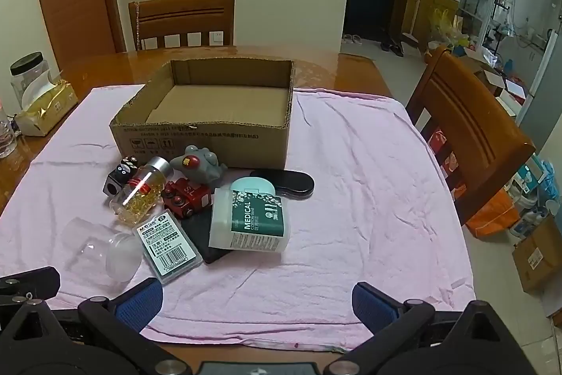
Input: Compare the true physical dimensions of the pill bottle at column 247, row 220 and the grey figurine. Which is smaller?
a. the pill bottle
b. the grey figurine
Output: b
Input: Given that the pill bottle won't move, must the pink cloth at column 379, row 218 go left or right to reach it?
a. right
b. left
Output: b
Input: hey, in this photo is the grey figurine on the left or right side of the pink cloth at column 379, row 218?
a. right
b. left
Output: b
